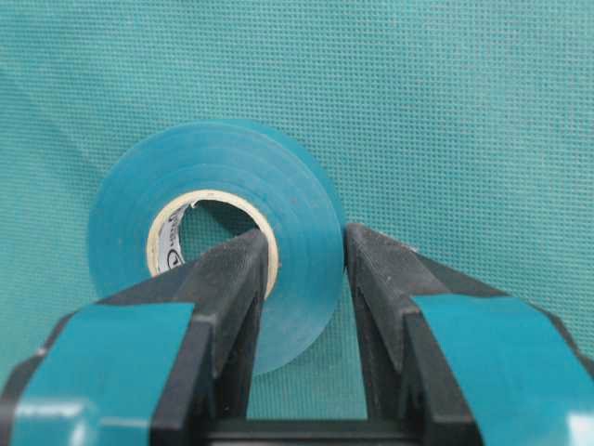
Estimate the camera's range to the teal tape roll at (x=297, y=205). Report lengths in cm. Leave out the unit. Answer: 14.9
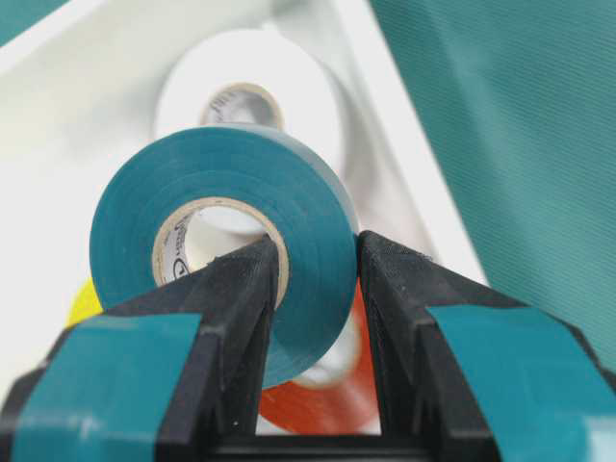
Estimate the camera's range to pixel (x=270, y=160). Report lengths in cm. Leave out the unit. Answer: 14.5
